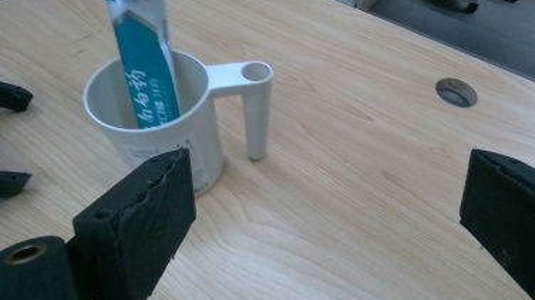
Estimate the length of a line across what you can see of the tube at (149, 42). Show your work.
True size ≈ 3.0 cm
Opposite edges: (120, 51), (168, 38)
Size in the image = √((168 − 120)² + (51 − 38)²) = 50 px
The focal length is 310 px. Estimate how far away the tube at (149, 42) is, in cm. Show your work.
Distance from the camera = focal length × true size ÷ size in the image = 310 × 3.0 ÷ 50 = 18.6 cm
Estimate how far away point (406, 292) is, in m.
0.23
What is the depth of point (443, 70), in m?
0.39
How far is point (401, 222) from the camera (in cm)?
25.8
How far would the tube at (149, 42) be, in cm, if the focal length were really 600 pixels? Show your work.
Distance from the camera = focal length × true size ÷ size in the image = 600 × 3.0 ÷ 50 = 36.0 cm
